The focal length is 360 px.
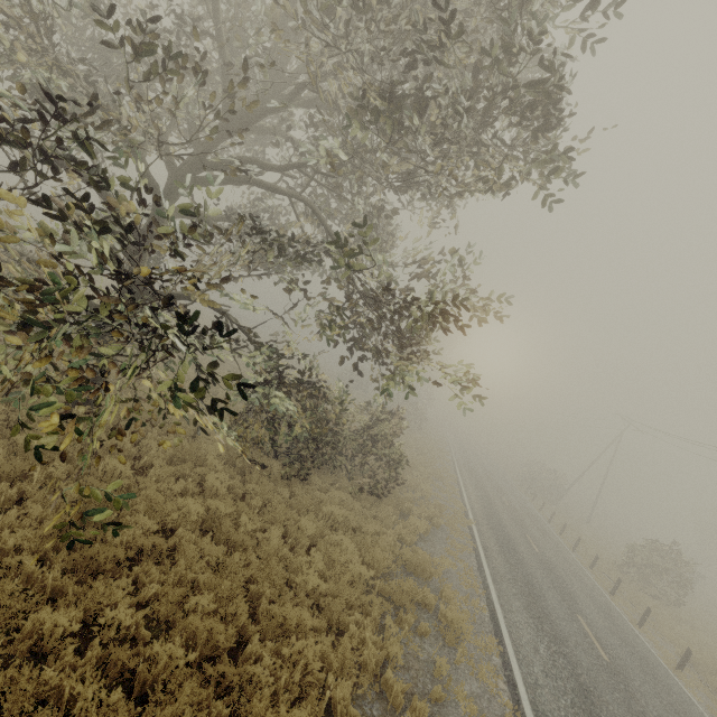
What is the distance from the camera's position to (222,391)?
54.9 feet

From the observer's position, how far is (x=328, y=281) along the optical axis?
8023 mm

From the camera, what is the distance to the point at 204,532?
7.95 meters

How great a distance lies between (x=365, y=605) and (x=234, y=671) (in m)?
3.79

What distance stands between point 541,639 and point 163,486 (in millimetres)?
11100

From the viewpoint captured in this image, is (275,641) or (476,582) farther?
(476,582)

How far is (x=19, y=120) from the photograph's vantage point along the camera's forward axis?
3.72 metres

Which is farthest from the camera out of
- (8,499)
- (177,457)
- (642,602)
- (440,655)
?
(642,602)

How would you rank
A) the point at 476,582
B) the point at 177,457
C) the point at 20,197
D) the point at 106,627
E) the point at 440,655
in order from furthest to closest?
the point at 476,582, the point at 177,457, the point at 440,655, the point at 106,627, the point at 20,197

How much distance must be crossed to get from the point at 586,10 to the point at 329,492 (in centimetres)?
1234

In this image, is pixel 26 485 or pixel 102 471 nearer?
pixel 26 485

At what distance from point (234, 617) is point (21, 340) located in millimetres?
5134

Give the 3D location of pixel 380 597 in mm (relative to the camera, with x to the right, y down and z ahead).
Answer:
(522, 5718, 8570)

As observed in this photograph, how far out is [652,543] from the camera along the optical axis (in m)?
22.9

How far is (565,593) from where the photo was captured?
14.5 metres

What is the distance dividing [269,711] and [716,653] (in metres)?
25.1

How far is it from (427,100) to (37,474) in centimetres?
909

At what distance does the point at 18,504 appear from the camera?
626 cm

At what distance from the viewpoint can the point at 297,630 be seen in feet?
20.8

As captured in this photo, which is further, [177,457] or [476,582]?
[476,582]

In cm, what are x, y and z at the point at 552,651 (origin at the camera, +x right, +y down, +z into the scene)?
(535, 806, 986)

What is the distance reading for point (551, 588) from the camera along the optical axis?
14.2 metres
